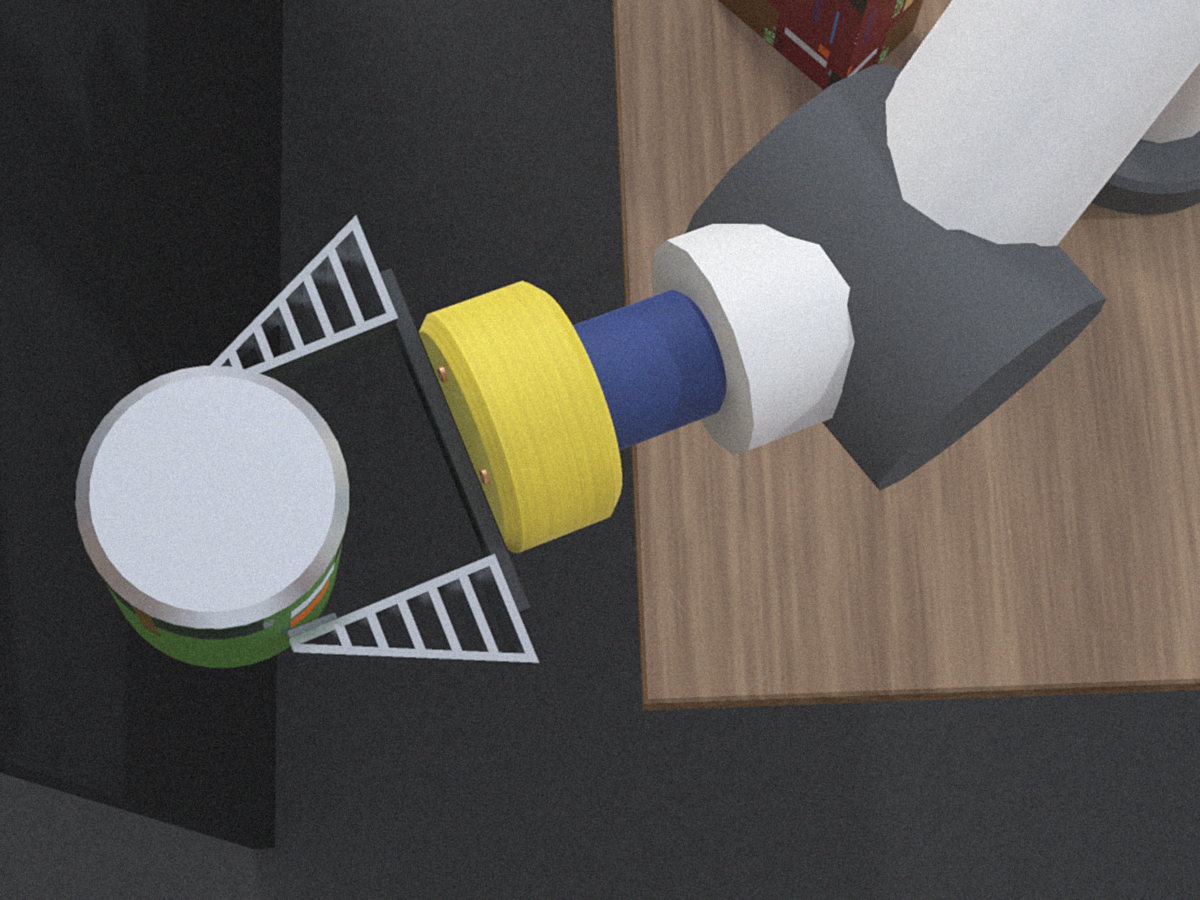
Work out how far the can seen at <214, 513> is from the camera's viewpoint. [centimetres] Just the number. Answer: 50.0
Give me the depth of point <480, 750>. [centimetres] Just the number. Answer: 172.5
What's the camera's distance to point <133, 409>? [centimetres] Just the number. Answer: 50.2
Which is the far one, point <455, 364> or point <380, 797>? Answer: point <380, 797>
